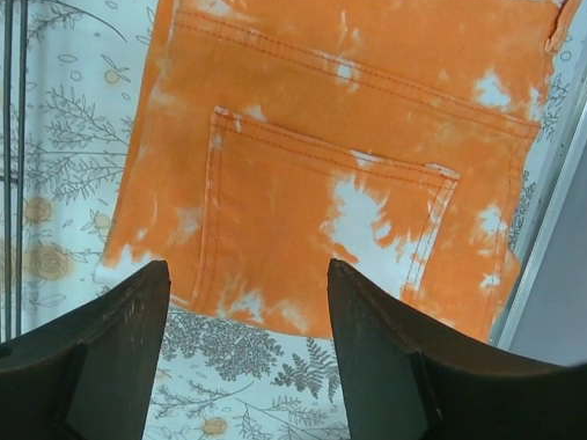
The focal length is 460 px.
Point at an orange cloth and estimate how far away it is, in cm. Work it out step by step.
Position in the image: (342, 90)
Edges: (146, 66), (527, 151)
Size in the image = √((527 - 146)² + (151 - 66)²) = 390 px
Physical size ≈ 23.0 cm
Distance = focal length × physical size / size in the image = 460 × 23.0 / 390 = 27.1 cm
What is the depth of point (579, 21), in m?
0.273
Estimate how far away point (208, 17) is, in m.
0.227
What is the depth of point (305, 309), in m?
0.253
